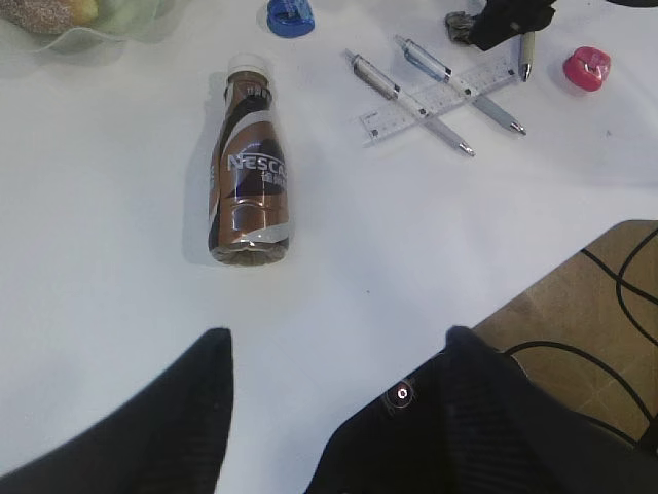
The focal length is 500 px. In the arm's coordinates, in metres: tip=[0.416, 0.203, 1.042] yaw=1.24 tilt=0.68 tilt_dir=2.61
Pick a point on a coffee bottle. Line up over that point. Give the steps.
Coffee bottle: pixel (250, 228)
Spot straight below the gripper: (275, 375)
Gap right in the picture ~ -0.024 m
Gap up in the picture ~ 0.095 m
Picture right, in the arm's axes = (cos(yaw), sin(yaw)) = (cos(1.24), sin(1.24)) = (0.325, 0.946)
Picture up, in the arm's axes = (-sin(yaw), cos(yaw)) = (-0.946, 0.325)
Move = gap right * picture right + gap up * picture up = -0.024 * (0.325, 0.946) + 0.095 * (-0.946, 0.325) = (-0.098, 0.008) m
Target = tip + move = (0.416, 0.203) + (-0.098, 0.008) = (0.318, 0.211) m
Distance to move = sqrt((-0.098)**2 + 0.008**2) = 0.098 m
Lined up before the move (within 0.02 m)? 0.098 >= 0.02, so no
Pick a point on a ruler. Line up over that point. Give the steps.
Ruler: pixel (385, 122)
Spot straight below the gripper: (275, 375)
Gap right in the picture ~ 0.086 m
Gap up in the picture ~ 0.214 m
Picture right, in the arm's axes = (cos(yaw), sin(yaw)) = (cos(1.24), sin(1.24)) = (0.325, 0.946)
Picture up, in the arm's axes = (-sin(yaw), cos(yaw)) = (-0.946, 0.325)
Move = gap right * picture right + gap up * picture up = 0.086 * (0.325, 0.946) + 0.214 * (-0.946, 0.325) = (-0.174, 0.151) m
Target = tip + move = (0.416, 0.203) + (-0.174, 0.151) = (0.242, 0.354) m
Distance to move = sqrt((-0.174)**2 + 0.151**2) = 0.230 m
Lined up before the move (within 0.02 m)? 0.230 >= 0.02, so no
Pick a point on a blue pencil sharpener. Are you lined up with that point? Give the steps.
Blue pencil sharpener: pixel (291, 20)
Spot straight below the gripper: (275, 375)
Gap right in the picture ~ 0.001 m
Gap up in the picture ~ 0.301 m
Picture right, in the arm's axes = (cos(yaw), sin(yaw)) = (cos(1.24), sin(1.24)) = (0.325, 0.946)
Picture up, in the arm's axes = (-sin(yaw), cos(yaw)) = (-0.946, 0.325)
Move = gap right * picture right + gap up * picture up = 0.001 * (0.325, 0.946) + 0.301 * (-0.946, 0.325) = (-0.284, 0.099) m
Target = tip + move = (0.416, 0.203) + (-0.284, 0.099) = (0.132, 0.302) m
Distance to move = sqrt((-0.284)**2 + 0.099**2) = 0.301 m
Lined up (within 0.02 m)? 0.301 >= 0.02, so no
